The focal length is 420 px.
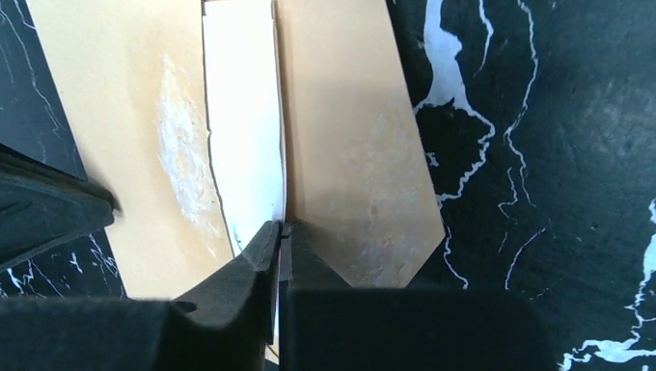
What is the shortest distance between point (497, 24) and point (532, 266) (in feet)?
0.236

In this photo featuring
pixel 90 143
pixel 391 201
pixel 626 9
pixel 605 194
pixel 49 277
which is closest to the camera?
pixel 626 9

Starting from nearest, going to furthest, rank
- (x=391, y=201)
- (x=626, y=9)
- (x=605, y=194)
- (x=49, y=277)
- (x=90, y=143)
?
(x=626, y=9)
(x=605, y=194)
(x=391, y=201)
(x=90, y=143)
(x=49, y=277)

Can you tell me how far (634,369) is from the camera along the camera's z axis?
0.438 feet

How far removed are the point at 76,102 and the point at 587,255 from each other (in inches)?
7.73

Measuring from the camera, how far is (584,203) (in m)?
0.114

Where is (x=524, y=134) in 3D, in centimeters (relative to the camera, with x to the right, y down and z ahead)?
(5.1, -1.3, 11.1)

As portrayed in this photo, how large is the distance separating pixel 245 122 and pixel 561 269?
10.7 centimetres

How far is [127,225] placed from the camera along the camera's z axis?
20.3cm

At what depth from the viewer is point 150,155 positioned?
168 millimetres

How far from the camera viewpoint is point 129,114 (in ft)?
0.530

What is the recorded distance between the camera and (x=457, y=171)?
12.3cm

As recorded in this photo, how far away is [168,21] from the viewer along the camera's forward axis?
5.24 inches

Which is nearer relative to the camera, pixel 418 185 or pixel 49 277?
pixel 418 185

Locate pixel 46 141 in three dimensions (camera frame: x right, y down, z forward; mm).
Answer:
(-140, -22, 198)

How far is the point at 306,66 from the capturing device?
123 millimetres

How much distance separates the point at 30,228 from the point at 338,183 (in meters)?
0.140

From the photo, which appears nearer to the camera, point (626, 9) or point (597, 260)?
point (626, 9)

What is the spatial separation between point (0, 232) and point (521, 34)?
0.204 metres

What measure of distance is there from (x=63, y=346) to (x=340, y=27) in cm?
10.3

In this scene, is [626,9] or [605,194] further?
[605,194]

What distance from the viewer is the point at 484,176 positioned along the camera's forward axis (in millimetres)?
121

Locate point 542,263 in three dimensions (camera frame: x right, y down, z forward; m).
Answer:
(0.063, 0.023, 0.128)
